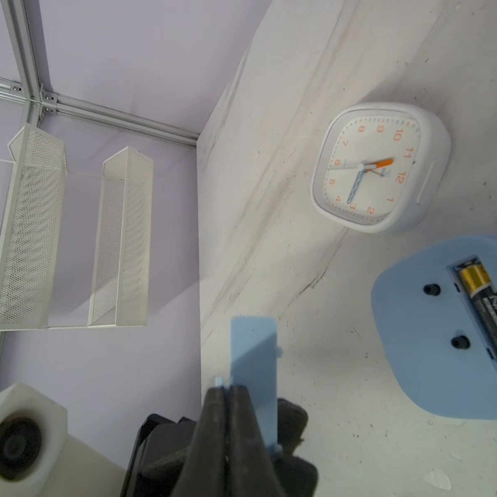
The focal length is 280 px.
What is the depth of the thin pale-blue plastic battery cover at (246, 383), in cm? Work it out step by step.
Physical size ≈ 1.6 cm
Edges: (230, 383), (276, 384)
Apparent size = √((276 - 230)² + (384 - 383)²) = 46 px
Depth = focal length · physical size / apparent size = 280 · 1.6 / 46 = 9.7 cm
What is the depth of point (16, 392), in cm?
11.8
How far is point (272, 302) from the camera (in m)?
0.39
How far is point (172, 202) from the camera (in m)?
0.73
